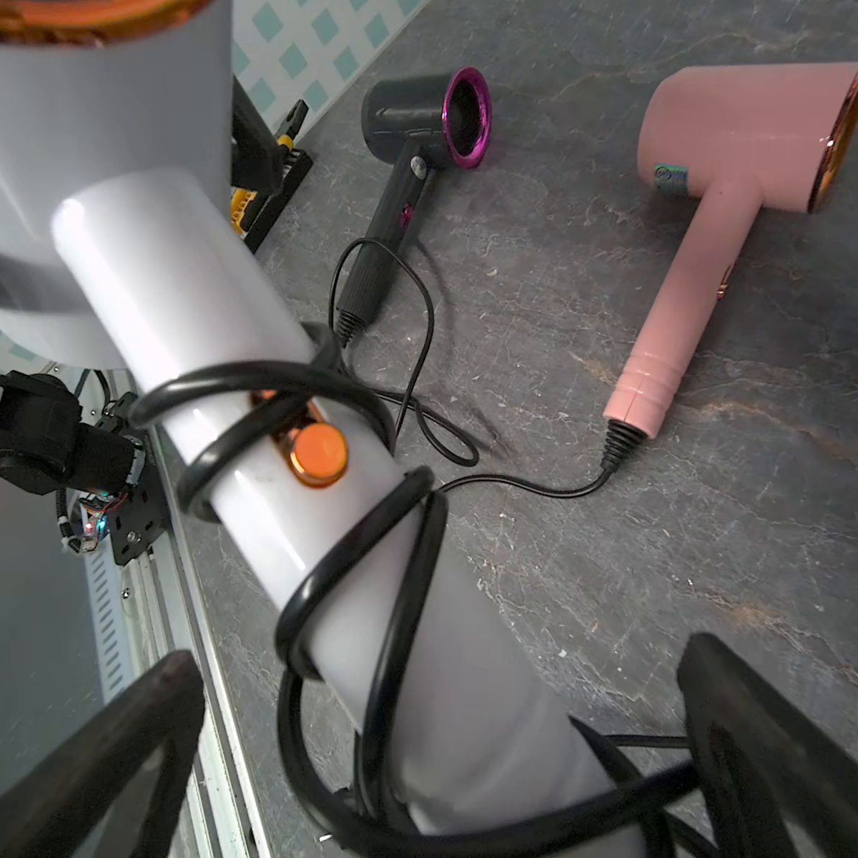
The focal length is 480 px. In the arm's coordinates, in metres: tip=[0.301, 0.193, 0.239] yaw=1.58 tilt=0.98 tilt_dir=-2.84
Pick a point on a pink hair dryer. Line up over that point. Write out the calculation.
Pink hair dryer: at (744, 138)
Spot straight below the gripper: (434, 689)
Error right in the image ≈ 0.139 m
Error up in the image ≈ 0.274 m
Image right, in the arm's axes = (cos(yaw), sin(yaw)) = (cos(1.58), sin(1.58)) = (-0.009, 1.000)
Image up, in the arm's axes = (-sin(yaw), cos(yaw)) = (-1.000, -0.009)
Move = error right × image right + error up × image up = 0.139 × (-0.009, 1.000) + 0.274 × (-1.000, -0.009) = (-0.275, 0.137) m
New position = tip + move = (0.301, 0.193) + (-0.275, 0.137) = (0.026, 0.330) m
Length of the move = √((-0.275)² + 0.137²) = 0.307 m
Already lined up (within 0.02 m)? 0.307 ≥ 0.02, so no
